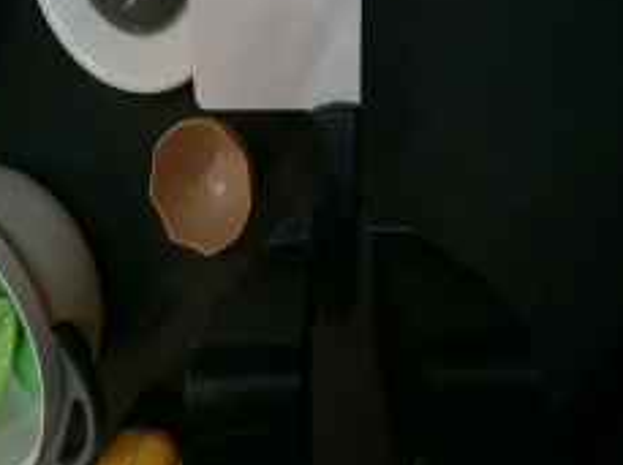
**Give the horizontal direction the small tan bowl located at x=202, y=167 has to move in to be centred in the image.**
right

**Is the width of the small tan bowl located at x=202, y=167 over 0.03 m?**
yes

